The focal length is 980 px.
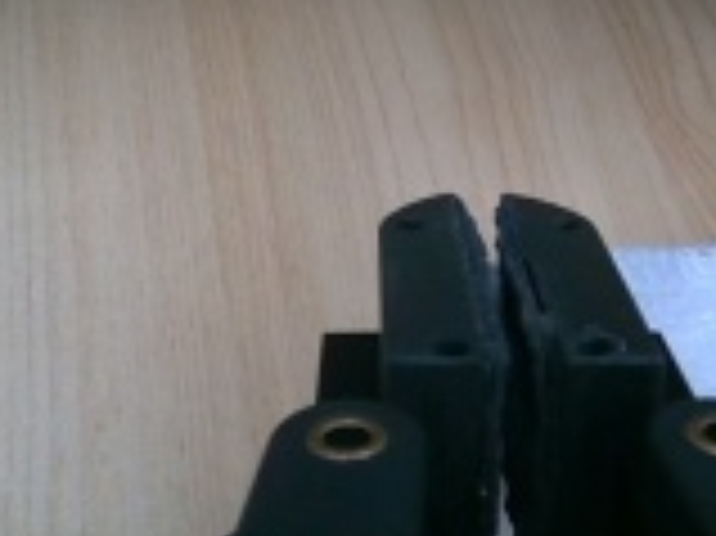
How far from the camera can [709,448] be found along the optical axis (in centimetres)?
6.8

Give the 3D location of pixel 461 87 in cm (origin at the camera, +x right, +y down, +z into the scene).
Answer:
(2.1, -3.7, 19.8)

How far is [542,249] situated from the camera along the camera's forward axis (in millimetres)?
93

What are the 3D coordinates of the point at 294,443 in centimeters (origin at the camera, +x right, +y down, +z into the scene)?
(-0.4, 1.2, 7.0)

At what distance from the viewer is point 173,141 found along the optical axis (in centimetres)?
18.0

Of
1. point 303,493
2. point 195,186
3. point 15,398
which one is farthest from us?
point 195,186

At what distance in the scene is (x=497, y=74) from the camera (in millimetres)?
202

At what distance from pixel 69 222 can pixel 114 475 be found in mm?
45

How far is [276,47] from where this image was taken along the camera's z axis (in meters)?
0.196

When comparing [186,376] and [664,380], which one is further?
[186,376]

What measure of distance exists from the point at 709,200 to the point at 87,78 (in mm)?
124

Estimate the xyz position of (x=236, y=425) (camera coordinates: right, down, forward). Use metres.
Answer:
(-0.019, 0.024, 0.155)

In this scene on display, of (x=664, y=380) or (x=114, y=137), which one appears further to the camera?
(x=114, y=137)

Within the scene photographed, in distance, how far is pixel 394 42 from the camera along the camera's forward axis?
0.661 feet

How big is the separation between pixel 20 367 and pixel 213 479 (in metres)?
0.035

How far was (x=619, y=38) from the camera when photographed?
21.4 cm

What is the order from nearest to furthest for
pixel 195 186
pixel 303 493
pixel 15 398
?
pixel 303 493 → pixel 15 398 → pixel 195 186

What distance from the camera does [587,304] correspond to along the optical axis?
3.28 inches

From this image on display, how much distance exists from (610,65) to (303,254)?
0.085m

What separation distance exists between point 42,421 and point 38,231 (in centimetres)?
3.4

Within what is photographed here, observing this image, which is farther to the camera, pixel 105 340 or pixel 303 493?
pixel 105 340

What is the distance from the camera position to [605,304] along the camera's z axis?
0.273 ft

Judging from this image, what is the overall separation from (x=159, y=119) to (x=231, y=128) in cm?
1.3
